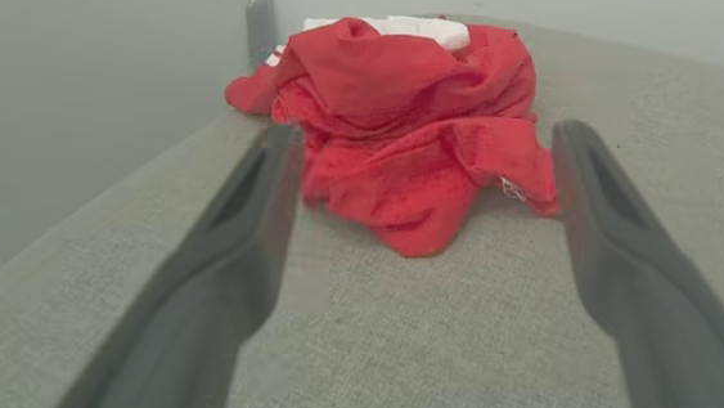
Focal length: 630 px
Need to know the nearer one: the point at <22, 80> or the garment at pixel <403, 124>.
It's the garment at pixel <403, 124>.
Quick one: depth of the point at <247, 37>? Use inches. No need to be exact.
Its depth is about 37in.
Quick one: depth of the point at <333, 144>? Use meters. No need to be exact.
0.31m or so.
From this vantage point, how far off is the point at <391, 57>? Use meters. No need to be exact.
It's roughly 0.29m from the lens.
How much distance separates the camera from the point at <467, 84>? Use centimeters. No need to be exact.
Somewhere near 31cm.
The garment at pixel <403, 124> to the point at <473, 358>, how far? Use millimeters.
Looks like 112mm.
